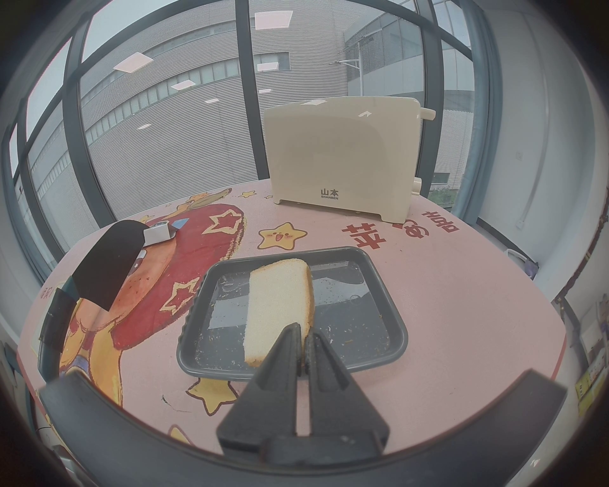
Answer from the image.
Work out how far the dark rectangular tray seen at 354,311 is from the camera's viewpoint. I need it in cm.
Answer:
12.0 cm.
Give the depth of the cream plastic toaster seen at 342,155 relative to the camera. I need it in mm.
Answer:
197 mm.
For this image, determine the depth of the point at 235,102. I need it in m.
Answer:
0.813 m.
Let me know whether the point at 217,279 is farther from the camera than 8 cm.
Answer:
Yes.
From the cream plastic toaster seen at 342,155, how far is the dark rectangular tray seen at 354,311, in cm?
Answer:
18.4 cm.
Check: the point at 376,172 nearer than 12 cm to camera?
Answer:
No.
